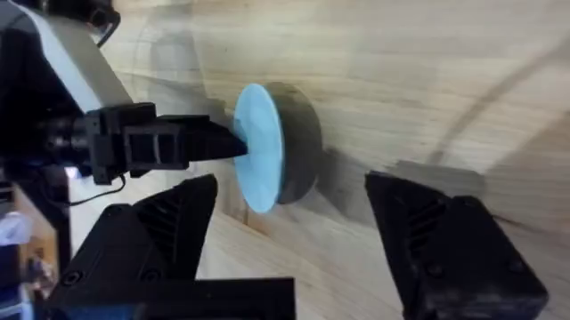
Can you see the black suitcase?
No
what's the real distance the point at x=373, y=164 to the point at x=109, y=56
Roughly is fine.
49 centimeters
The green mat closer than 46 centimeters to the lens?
No green mat in this image
